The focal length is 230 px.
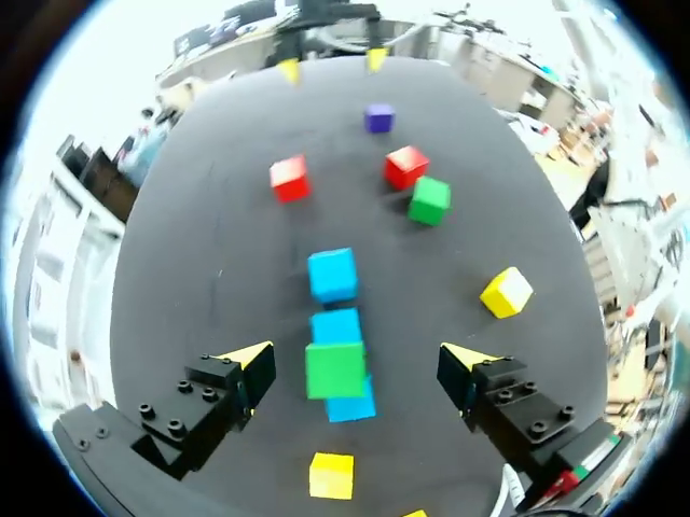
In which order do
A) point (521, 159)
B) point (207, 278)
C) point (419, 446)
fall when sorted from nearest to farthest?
1. point (419, 446)
2. point (207, 278)
3. point (521, 159)

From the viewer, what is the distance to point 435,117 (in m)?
0.287

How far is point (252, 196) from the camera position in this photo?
22.4 cm

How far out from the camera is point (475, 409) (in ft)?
0.214

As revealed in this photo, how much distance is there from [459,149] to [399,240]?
0.178 metres

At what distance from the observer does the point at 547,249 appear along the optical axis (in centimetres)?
20.4

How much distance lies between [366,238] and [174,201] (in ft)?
0.868

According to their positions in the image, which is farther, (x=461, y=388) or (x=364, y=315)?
(x=364, y=315)

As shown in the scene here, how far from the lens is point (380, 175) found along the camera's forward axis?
0.235 m

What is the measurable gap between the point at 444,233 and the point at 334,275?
11.9 cm

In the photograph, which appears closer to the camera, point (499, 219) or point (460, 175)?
point (499, 219)

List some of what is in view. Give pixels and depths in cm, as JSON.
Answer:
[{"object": "purple cube", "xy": [377, 117], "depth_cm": 24.1}, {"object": "small green cube", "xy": [335, 369], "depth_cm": 11.0}, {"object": "loose green cube", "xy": [430, 200], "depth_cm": 18.6}]

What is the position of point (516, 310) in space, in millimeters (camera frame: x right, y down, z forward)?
(132, 38, 149)

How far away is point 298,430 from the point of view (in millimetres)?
142

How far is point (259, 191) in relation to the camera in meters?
0.227

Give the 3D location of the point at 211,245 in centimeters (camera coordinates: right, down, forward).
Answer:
(-14.9, -2.0, 20.2)

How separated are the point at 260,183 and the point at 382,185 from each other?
13.6 centimetres

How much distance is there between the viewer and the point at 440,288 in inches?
7.40
